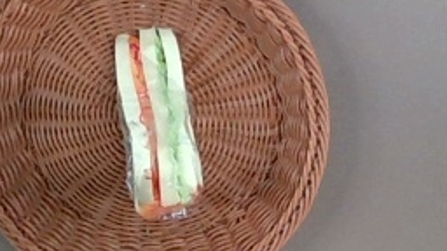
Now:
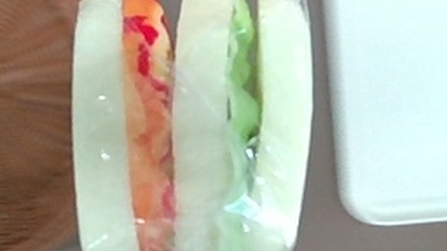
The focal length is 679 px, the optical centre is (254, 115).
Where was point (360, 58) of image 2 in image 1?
out of view
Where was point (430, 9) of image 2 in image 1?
out of view
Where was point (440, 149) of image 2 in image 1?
out of view
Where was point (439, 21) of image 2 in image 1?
out of view
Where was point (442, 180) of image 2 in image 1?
out of view
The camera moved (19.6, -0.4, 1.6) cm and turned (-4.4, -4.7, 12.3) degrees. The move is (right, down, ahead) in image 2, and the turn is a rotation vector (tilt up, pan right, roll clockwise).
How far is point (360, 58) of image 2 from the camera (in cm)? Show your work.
Same point in image 1: out of view, so can't triangulate
Depth by eye ≈ 54.2 cm
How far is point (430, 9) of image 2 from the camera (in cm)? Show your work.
Same point in image 1: out of view, so can't triangulate
Depth by eye ≈ 52.8 cm
